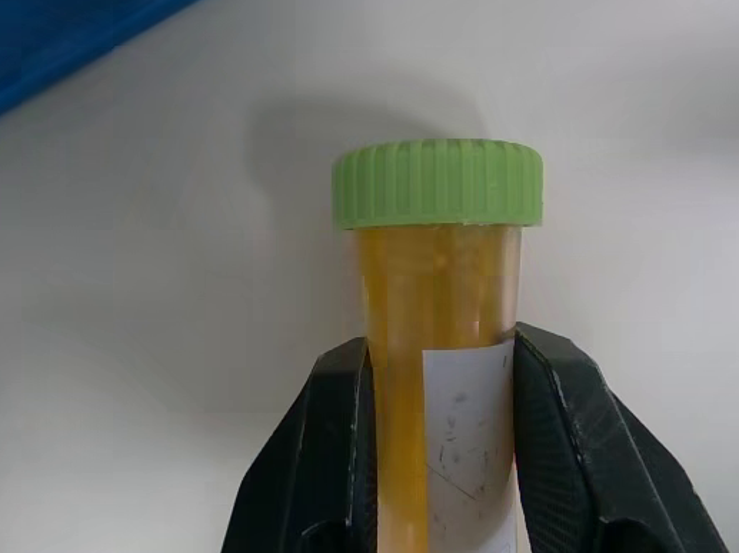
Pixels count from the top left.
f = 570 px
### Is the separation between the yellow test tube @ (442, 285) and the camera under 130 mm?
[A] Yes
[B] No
A

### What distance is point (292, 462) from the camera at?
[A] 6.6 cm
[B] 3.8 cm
A

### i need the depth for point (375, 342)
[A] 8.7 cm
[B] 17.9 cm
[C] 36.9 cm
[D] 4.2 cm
A

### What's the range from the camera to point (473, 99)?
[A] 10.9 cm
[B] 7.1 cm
A

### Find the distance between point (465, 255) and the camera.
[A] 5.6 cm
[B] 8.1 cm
B

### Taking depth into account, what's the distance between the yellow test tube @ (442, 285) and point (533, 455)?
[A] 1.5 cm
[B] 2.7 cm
B

